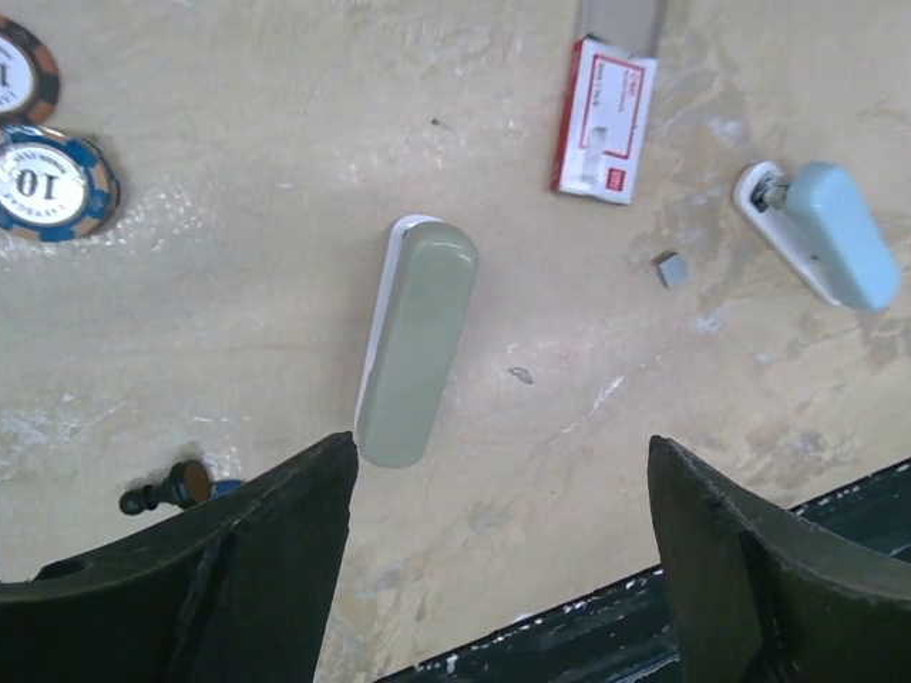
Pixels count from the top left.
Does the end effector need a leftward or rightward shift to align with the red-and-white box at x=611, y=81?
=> Right.
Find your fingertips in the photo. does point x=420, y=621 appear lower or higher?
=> In the photo, point x=420, y=621 appears lower than the fingertips.
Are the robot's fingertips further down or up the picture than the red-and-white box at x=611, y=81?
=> The robot's fingertips are further down in the picture.
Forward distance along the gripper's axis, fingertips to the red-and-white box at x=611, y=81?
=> It's 0.196 m.
